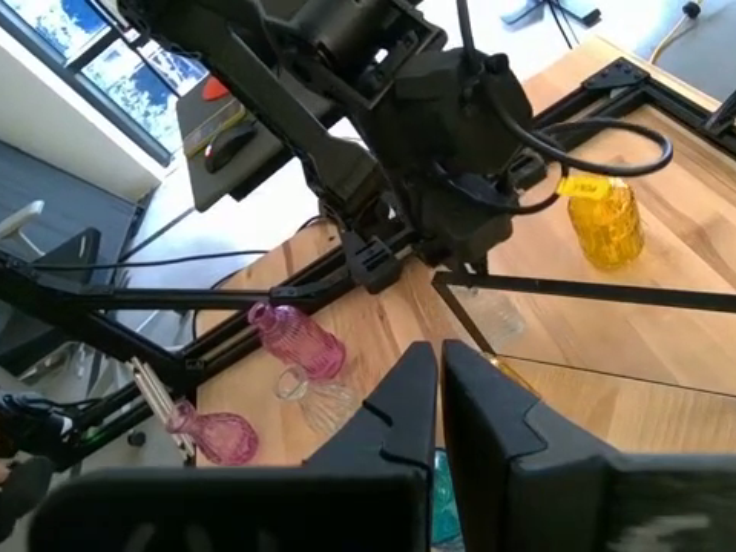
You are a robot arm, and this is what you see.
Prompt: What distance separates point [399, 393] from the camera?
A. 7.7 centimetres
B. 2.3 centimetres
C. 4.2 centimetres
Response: A

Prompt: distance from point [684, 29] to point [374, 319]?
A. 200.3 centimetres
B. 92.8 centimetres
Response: A

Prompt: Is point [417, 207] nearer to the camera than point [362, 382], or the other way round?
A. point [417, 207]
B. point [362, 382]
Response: A

